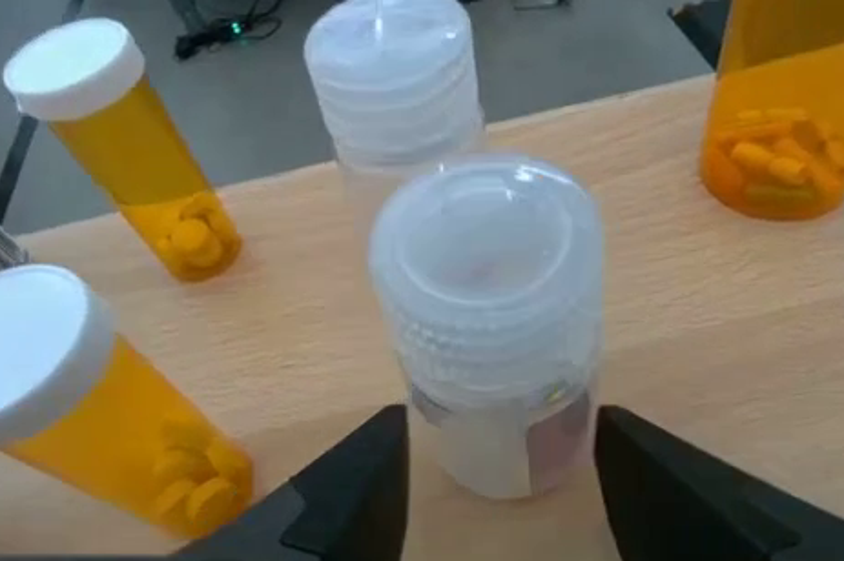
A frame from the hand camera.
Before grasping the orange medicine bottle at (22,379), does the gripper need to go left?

yes

